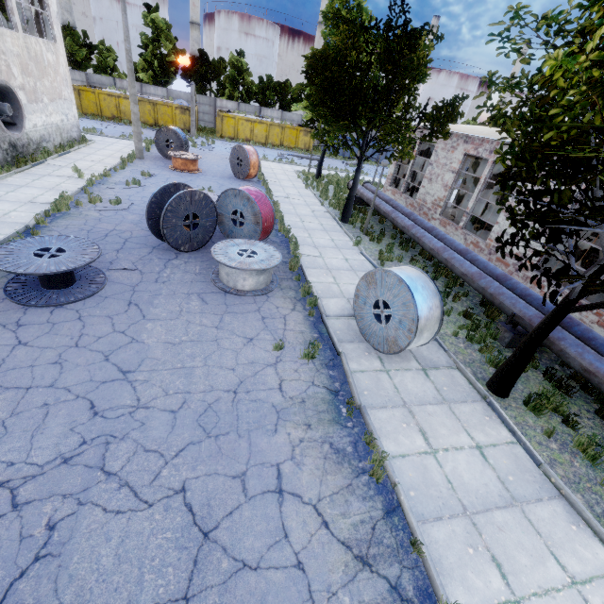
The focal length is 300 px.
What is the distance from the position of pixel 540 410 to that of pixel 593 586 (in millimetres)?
3206

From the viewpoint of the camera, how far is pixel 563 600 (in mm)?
3990

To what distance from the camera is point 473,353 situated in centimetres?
827

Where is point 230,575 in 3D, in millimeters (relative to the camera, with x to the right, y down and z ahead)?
(-858, 3290, 3637)

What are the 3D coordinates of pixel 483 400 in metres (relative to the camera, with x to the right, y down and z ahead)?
(4.11, 2.23, 6.83)

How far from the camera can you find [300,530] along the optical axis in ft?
13.6

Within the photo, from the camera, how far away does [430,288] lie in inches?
266

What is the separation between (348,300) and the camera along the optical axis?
30.8 ft

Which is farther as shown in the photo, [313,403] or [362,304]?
[362,304]

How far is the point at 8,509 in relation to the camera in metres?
3.80

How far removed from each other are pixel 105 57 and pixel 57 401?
57247 mm

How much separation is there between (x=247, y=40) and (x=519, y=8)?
73743 mm

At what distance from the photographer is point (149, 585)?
3443mm

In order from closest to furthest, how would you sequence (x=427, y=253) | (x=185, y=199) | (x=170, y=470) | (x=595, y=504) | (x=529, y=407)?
(x=170, y=470), (x=595, y=504), (x=529, y=407), (x=185, y=199), (x=427, y=253)

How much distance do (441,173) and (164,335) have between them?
1625cm

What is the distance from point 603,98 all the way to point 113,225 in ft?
42.7

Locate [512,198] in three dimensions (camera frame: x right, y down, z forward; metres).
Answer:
(8.56, -4.19, 12.26)

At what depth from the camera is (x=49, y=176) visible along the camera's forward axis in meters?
14.4

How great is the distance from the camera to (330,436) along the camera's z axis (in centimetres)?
542

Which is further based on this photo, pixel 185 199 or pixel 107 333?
pixel 185 199

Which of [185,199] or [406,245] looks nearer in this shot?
[185,199]

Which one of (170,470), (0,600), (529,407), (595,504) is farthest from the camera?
(529,407)

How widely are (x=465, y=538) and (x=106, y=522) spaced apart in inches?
195
